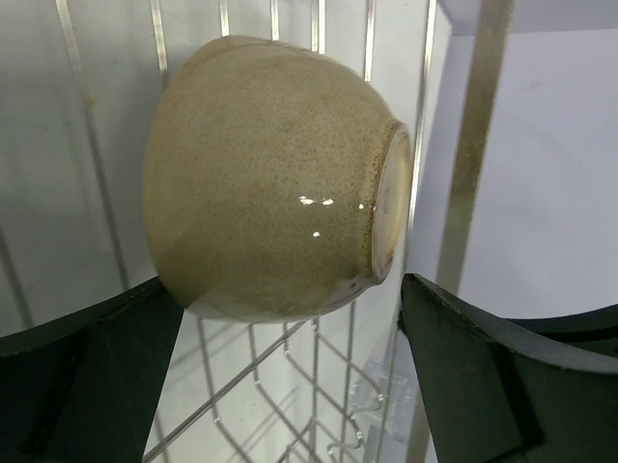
Pixel (377, 212) sits 96 mm from the camera.
As the crow flies, pixel (313, 231) to pixel (377, 212) is 17 mm.
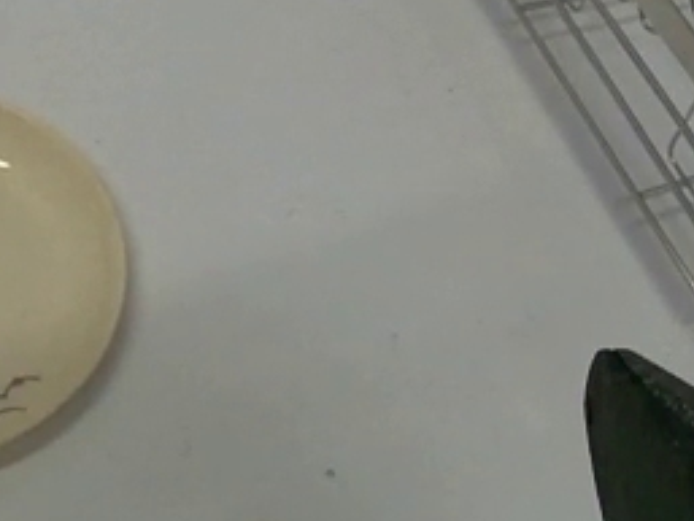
Pixel (509, 465) sits 408 mm from the camera.
As the crow flies, pixel (509, 465) to pixel (6, 174) is 225 mm.
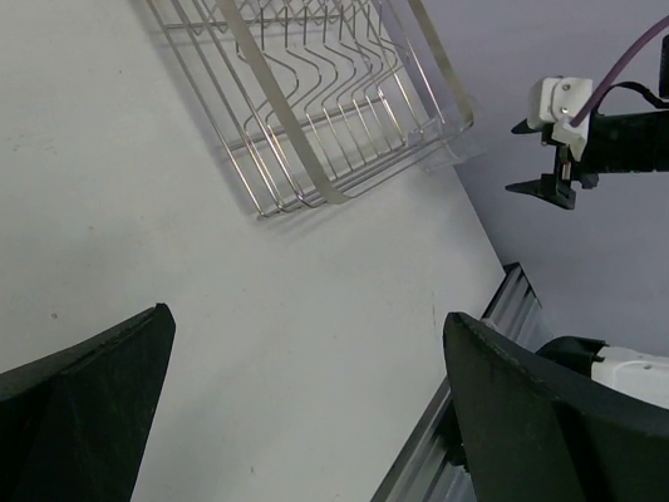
Pixel (92, 160) sits 342 mm from the camera.
As the crow flies, pixel (92, 160) to pixel (544, 336) is 741 mm.
